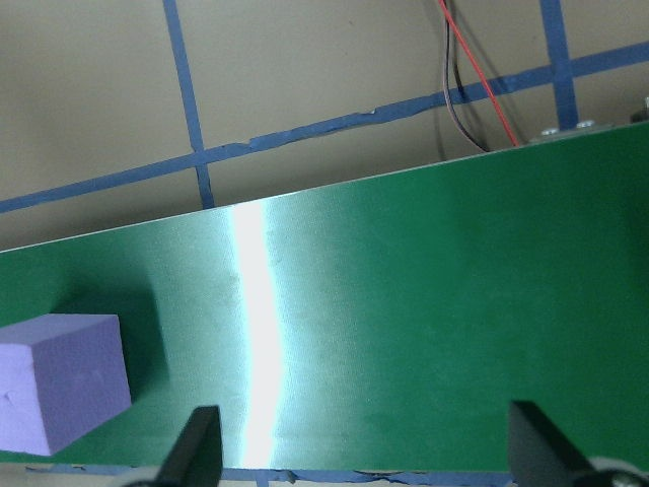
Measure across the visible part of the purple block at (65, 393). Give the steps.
Physical span ≈ 7.6 cm
Endpoints: (65, 315), (65, 445)
Span in pixels = 445 - 315 = 130 px
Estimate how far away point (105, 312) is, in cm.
28.6
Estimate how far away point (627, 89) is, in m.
0.247
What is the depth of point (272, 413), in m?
0.256
